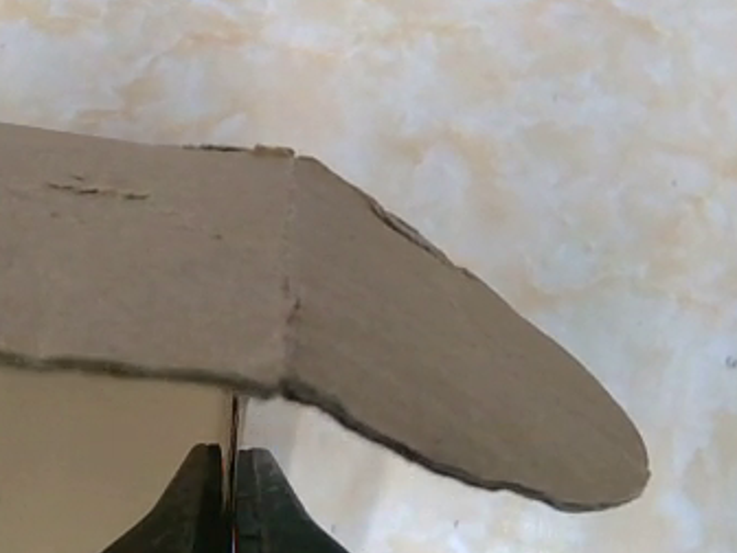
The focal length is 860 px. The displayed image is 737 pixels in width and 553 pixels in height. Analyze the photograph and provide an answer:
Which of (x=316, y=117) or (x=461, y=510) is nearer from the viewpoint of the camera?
(x=461, y=510)

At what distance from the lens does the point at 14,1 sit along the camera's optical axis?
40.2cm

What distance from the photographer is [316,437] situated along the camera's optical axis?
376 mm

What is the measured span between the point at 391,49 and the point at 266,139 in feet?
0.23

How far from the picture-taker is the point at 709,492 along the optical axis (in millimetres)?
381

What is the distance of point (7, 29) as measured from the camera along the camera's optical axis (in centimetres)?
40.0

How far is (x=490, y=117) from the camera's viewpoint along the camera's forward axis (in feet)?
1.32

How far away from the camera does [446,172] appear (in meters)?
0.40

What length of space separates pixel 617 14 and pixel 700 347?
15.2 cm

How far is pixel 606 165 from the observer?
1.319 feet

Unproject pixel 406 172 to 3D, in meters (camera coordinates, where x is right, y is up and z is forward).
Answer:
(0.016, 0.046, 0.397)

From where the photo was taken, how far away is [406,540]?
37.1 centimetres

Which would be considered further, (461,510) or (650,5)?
(650,5)

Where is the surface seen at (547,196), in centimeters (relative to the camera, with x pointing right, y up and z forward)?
(7.7, 3.4, 39.8)

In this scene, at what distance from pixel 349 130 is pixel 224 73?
6.4 centimetres

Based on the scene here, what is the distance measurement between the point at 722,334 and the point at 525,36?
0.16 m

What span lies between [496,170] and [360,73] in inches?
2.96

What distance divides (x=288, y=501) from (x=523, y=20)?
0.34 m

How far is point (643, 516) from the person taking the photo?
0.38 meters

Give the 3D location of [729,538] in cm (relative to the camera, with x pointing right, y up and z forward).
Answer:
(15.2, -11.2, 37.9)

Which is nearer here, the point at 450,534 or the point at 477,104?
the point at 450,534
